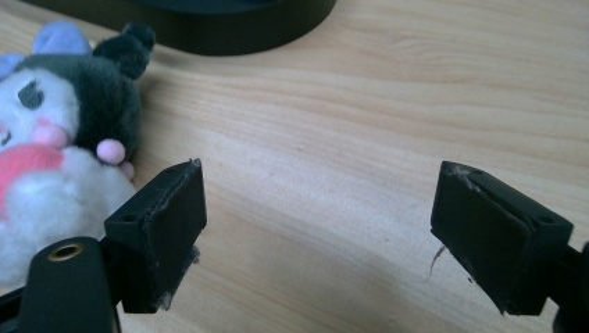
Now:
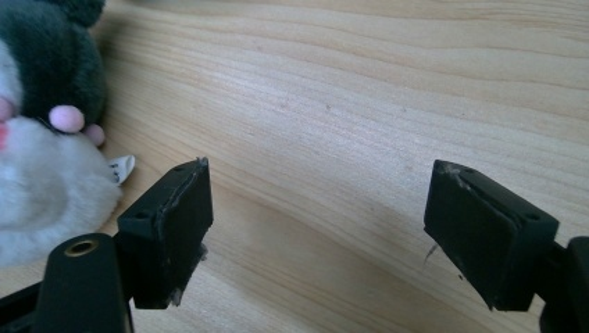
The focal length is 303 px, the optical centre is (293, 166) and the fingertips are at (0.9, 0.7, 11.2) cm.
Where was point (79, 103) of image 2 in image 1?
[122, 139]
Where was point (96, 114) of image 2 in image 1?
[130, 153]
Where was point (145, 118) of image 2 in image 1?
[171, 158]
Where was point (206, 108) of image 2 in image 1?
[228, 151]
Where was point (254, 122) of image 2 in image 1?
[273, 163]
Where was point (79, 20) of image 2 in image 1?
[128, 73]
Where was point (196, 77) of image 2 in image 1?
[220, 124]
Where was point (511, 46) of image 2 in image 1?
[490, 103]
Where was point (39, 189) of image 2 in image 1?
[91, 205]
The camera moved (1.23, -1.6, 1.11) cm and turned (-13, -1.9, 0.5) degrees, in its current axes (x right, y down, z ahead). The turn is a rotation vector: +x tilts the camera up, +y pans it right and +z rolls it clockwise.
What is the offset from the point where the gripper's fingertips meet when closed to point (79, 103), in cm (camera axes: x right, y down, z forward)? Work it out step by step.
Match in image 1: (122, 139)
Lens distortion: small
Without the rotation = (122, 139) rotated by (13, 1.9, -0.5) degrees = (127, 70)
Disparity in x = 127 - 79 = 48 px
Pixels from centre = 127 - 293 = -166 px
Depth = (focal length * move right - pixels from centre * move ahead) / disparity = (303 * 1.23 - (-166) * 1.11) / 48 = (372.69 - (-184.26)) / 48 = 556.95 / 48 = 11.6 cm
Right of the camera = (x - centre x) * depth / focal length = (79 - 293) * 11.6 / 303 = -8.2 cm
Down from the camera = (y - centre y) * depth / focal length = (103 - 166) * 11.6 / 303 = -2.4 cm
Offset = (right, down, depth) - fingertips = (-8.2, -2.4, 11.6) - (0.9, 0.7, 11.2) = (-9.1, -3.1, 0.4) cm
Is that point where the fingertips would close? no
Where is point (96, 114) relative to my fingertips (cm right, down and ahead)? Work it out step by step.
Match in image 1: (130, 153)
Lens distortion: small
Without the rotation = (130, 153) rotated by (13, 1.9, -0.5) degrees = (137, 85)
Disparity in x = 137 - 96 = 41 px
Pixels from centre = 137 - 293 = -156 px
Depth = (focal length * move right - pixels from centre * move ahead) / disparity = (303 * 1.23 - (-156) * 1.11) / 41 = (372.69 - (-173.16)) / 41 = 545.85 / 41 = 13.3 cm
Right of the camera: about -8.8 cm
Down from the camera: about -2.3 cm
Offset = (right, down, depth) - fingertips = (-8.8, -2.3, 13.3) - (0.9, 0.7, 11.2) = (-9.7, -3.0, 2.1) cm
Is that point where the fingertips would close? no
